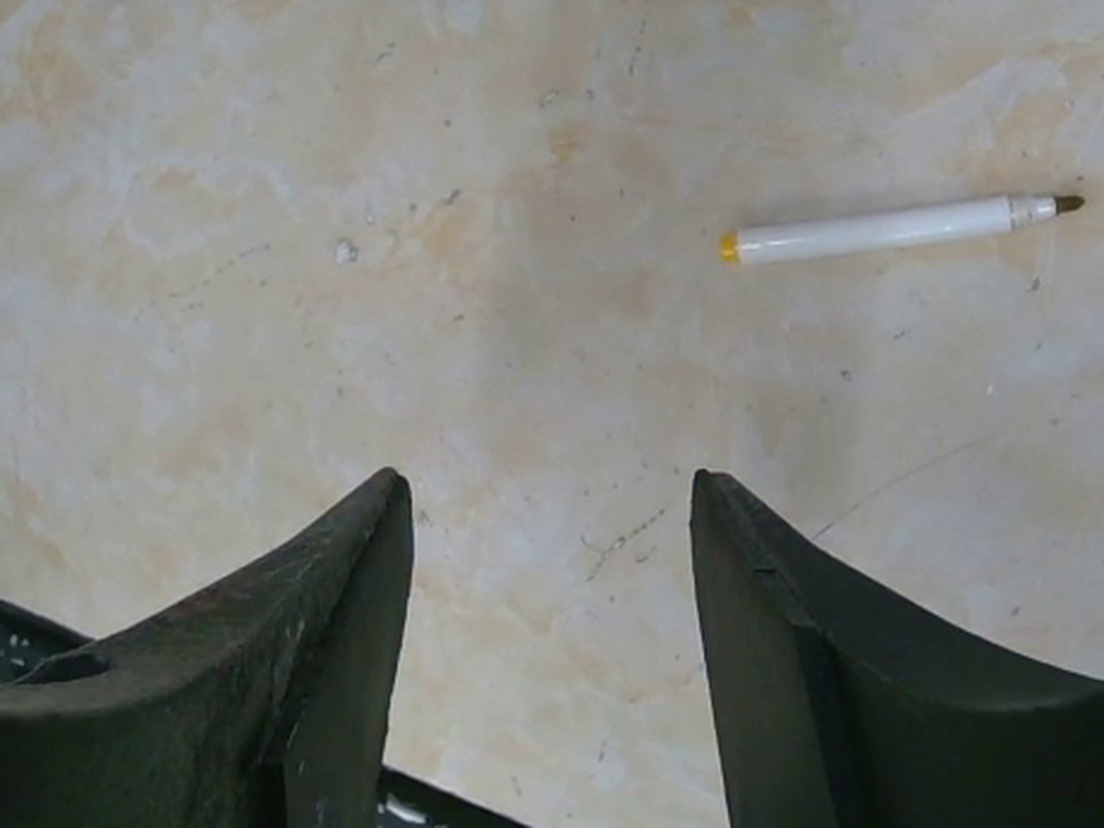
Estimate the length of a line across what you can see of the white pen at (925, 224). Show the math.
Physical span ≈ 8.7 cm
Edge pixels: (721, 251), (1080, 205)
Span in pixels = √((1080 − 721)² + (251 − 205)²) = 362 px
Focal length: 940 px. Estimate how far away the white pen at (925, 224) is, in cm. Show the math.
Depth = focal length × physical span / span in pixels = 940 × 8.7 / 362 = 22.6 cm
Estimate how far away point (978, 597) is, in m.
0.24
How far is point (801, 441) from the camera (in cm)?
25.2
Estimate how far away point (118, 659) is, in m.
0.08
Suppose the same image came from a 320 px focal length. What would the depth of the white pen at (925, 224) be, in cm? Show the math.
Depth = focal length × physical span / span in pixels = 320 × 8.7 / 362 = 7.7 cm
